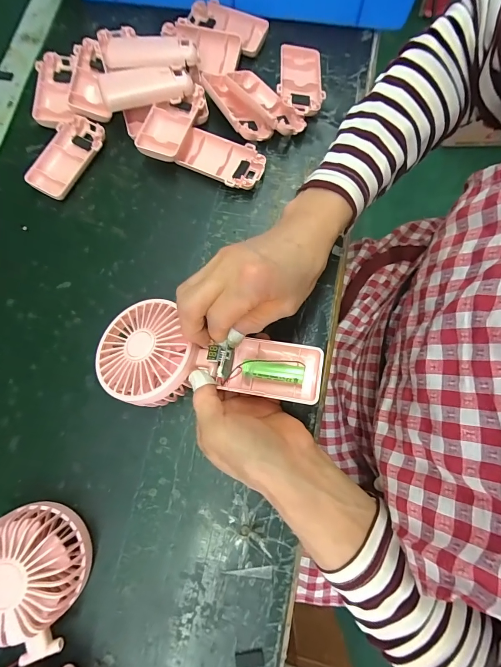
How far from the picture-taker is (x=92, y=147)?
356 millimetres

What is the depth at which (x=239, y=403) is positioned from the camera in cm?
27.1

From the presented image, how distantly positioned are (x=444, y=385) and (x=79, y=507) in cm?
30.7

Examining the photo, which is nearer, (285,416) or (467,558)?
(467,558)

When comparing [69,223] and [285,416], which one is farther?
[69,223]

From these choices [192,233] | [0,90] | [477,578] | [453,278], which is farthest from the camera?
[0,90]

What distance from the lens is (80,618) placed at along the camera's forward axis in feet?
0.892

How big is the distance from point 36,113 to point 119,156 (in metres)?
0.101

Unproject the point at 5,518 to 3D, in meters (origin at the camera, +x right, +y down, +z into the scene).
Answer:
(-0.196, 0.148, 0.265)

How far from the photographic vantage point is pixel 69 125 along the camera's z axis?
1.192ft

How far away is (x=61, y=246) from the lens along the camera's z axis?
347 mm

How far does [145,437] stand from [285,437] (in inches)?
5.56

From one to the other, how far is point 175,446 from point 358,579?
172 mm

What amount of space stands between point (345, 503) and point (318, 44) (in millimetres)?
493

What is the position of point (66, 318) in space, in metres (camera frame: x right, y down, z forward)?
(-0.183, -0.015, 0.330)

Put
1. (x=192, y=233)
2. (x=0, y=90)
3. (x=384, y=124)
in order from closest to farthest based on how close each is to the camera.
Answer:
(x=384, y=124)
(x=192, y=233)
(x=0, y=90)

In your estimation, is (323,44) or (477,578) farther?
(323,44)

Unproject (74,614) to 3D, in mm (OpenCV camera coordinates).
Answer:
(-145, 232, 273)

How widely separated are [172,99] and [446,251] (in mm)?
315

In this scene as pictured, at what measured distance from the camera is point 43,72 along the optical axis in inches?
14.83

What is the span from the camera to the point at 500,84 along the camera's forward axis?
23.6 centimetres

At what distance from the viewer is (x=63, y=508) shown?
0.919ft

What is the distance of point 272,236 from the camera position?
9.34 inches
